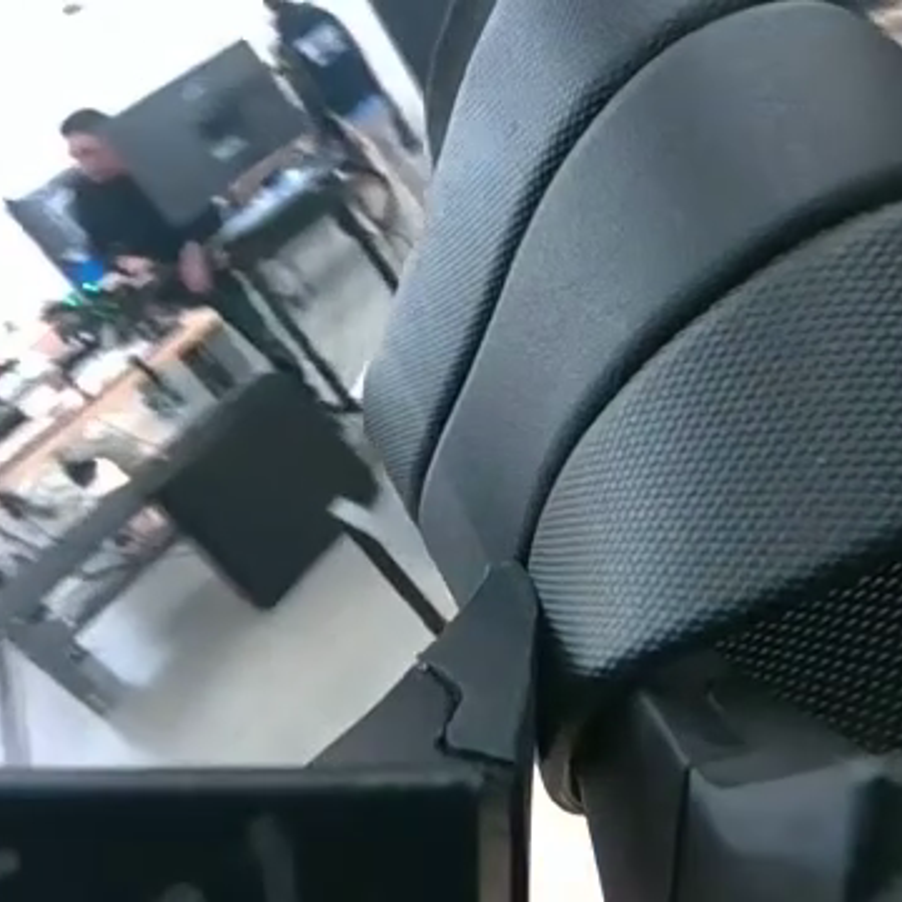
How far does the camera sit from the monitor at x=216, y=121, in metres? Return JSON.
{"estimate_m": 2.97}
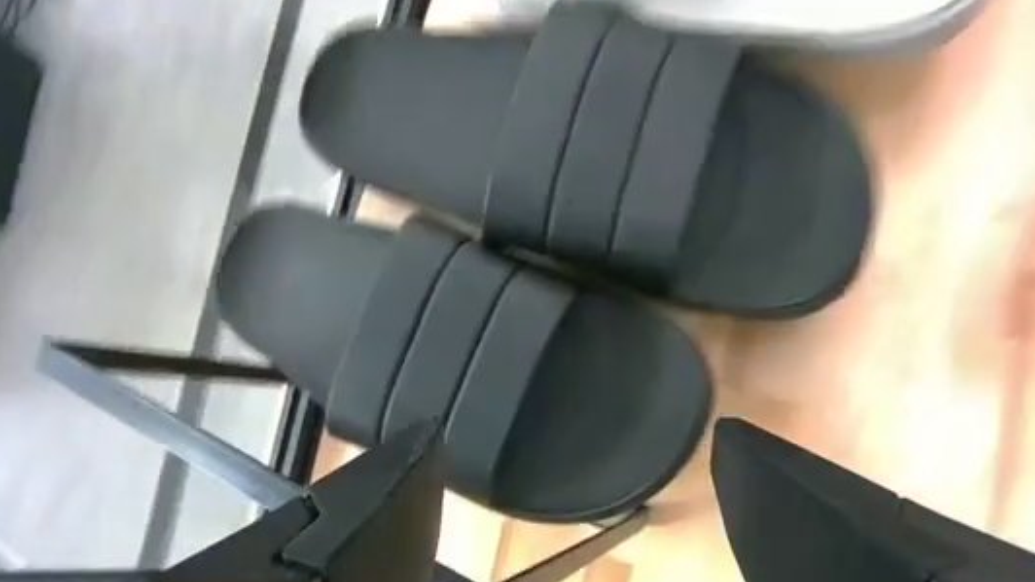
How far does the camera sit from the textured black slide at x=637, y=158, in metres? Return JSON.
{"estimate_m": 0.25}
